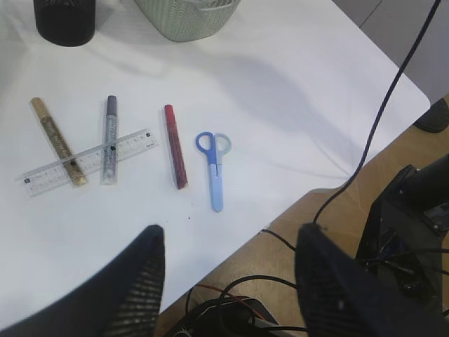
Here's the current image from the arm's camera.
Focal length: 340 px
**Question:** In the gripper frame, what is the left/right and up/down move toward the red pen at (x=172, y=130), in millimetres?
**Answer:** left: 79, down: 64

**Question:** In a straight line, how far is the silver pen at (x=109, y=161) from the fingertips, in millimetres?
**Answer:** 337

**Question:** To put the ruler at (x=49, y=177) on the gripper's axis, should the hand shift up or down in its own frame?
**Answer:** down

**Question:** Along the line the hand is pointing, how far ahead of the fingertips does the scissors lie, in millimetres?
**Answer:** 357

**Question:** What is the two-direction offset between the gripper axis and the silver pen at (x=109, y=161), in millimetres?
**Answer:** left: 146, down: 84

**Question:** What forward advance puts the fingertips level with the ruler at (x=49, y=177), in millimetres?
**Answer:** 262

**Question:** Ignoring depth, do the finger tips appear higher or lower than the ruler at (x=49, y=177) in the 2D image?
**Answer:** lower

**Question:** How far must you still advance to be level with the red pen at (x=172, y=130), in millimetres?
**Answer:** 360

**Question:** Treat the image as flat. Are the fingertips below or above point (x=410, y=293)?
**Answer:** above

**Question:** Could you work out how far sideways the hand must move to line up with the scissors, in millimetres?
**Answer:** left: 20

